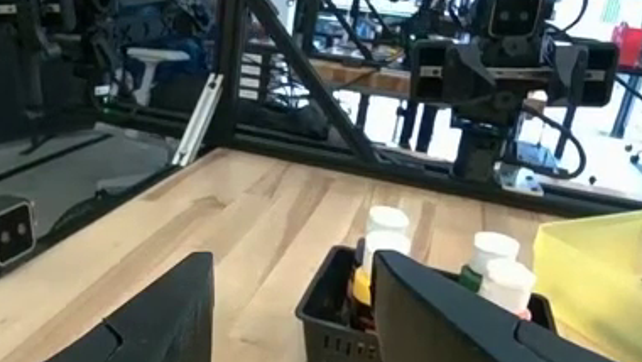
Find the real distance, not the image one, between point (435,156) and point (489,60). Answer in centimetres. Spell it out. Twenty-seven centimetres.
depth check: point (575,224) vs point (435,156), which is farther Point (435,156).
Point (418,281) and point (222,87): distance? Answer in centimetres. Spell it out. Seventy-one centimetres.
